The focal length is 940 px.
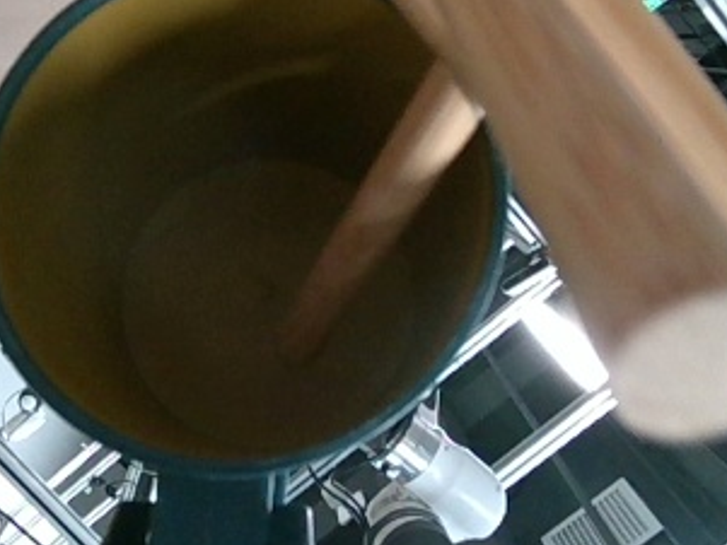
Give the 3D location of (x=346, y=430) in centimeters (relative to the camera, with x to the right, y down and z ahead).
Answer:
(-0.3, 2.7, 16.0)

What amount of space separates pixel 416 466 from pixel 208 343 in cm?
98.8

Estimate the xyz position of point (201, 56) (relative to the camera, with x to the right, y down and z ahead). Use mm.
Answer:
(-28, -37, 157)

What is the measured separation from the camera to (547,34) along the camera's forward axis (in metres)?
0.068

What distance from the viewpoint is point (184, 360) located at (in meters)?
0.177

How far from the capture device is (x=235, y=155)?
184mm

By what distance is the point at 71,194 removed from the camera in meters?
0.157

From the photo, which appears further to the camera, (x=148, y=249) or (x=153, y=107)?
(x=148, y=249)

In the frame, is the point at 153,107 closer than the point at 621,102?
No

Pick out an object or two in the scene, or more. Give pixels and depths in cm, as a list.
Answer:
- thin peg (377,208): 13.8 cm

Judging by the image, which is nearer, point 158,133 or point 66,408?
point 66,408

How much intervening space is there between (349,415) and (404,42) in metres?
0.065

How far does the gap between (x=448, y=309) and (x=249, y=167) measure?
0.057 metres

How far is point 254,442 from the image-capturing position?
6.49 inches

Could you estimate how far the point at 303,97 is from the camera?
0.169 m

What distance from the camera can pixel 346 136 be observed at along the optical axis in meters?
0.176

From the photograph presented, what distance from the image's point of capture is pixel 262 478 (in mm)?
142

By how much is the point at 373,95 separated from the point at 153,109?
0.039 m
